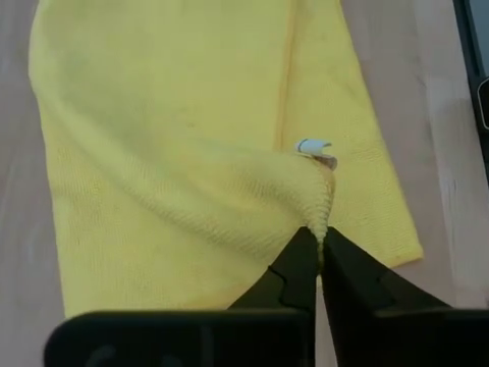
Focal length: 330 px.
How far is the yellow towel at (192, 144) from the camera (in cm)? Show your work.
Actual size ≈ 21.7 cm
Endpoints: (48, 166), (374, 118)
Size in pixels = sqrt((374 - 48)^2 + (166 - 118)^2) = 330 px
Depth = focal length * actual size / size in pixels = 330 * 21.7 / 330 = 21.7 cm
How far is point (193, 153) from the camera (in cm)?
20.4
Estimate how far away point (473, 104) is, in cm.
27.4
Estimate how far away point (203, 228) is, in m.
0.181
